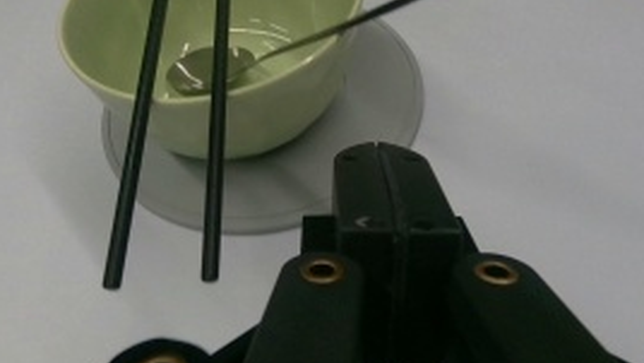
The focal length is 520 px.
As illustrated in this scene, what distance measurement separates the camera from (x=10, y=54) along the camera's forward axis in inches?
11.74

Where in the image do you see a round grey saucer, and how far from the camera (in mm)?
(380,104), 252 mm

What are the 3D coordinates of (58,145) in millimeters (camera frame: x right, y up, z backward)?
(-130, 18, -257)

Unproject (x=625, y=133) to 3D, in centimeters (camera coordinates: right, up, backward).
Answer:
(14.1, 2.2, -23.9)

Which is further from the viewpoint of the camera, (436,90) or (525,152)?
(436,90)

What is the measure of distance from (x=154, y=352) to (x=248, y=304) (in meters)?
0.15

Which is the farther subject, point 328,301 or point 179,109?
point 179,109

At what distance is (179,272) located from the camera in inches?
8.44

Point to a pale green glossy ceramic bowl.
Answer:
[205, 27]

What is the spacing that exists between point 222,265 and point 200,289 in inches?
0.49

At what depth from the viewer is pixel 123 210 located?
0.15 meters

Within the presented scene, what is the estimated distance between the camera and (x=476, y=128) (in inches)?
9.68

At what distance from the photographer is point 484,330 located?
0.06m

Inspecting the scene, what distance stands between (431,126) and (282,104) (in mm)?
89

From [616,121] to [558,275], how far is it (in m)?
0.09

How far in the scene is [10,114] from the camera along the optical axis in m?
0.27

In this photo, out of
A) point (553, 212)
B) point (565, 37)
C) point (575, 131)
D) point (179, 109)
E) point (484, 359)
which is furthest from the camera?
point (565, 37)

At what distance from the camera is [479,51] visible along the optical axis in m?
0.28

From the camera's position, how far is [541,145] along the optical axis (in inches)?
9.37
